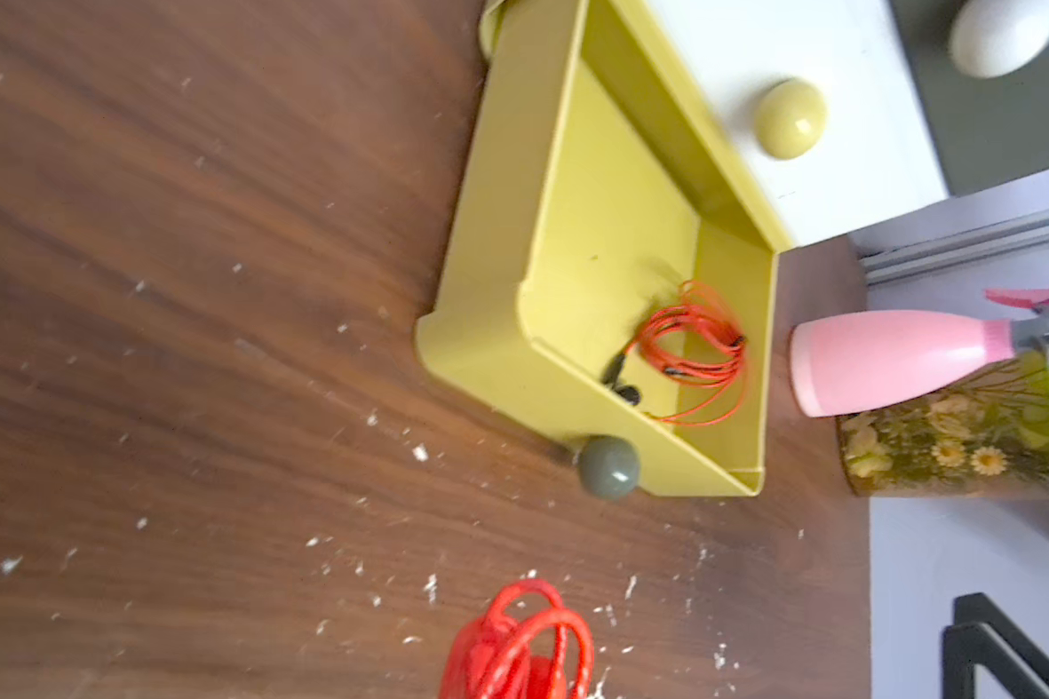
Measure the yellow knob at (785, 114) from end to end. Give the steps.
Real span: about 2.8 cm
Edges: (765, 96), (816, 142)
Apparent span = sqrt((816 - 765)^2 + (142 - 96)^2) = 69 px
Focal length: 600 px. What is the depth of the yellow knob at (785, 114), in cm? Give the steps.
Distance = focal length * real span / apparent span = 600 * 2.8 / 69 = 24.3 cm
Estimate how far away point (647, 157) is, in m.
0.36
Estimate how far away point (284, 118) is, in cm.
21.2
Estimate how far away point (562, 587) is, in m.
0.29
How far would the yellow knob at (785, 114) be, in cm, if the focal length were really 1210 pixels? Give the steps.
Distance = focal length * real span / apparent span = 1210 * 2.8 / 69 = 49.1 cm
